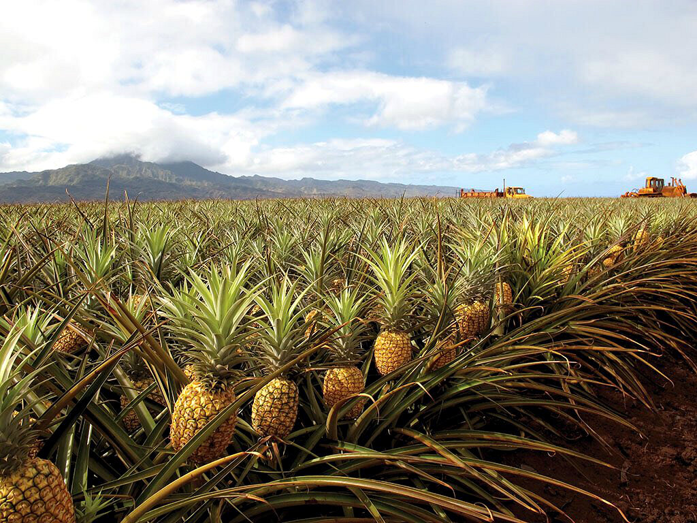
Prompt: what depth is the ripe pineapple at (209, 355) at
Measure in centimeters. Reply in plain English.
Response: The estimated depth of the ripe pineapple at (209, 355) from the camera is 90 centimeters.

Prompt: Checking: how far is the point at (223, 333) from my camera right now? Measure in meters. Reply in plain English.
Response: The distance between the lens and the point at (223, 333) is 0.92 meters.

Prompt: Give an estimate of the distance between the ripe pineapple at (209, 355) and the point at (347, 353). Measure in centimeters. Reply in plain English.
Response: Straight-line distance, the ripe pineapple at (209, 355) to the point at (347, 353): 38 centimeters.

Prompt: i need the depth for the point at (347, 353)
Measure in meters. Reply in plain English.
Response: In this image, the depth of the point at (347, 353) is roughly 1.17 meters.

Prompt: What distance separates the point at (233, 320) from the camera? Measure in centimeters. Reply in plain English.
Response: The distance between the lens and the point at (233, 320) is 92 centimeters.

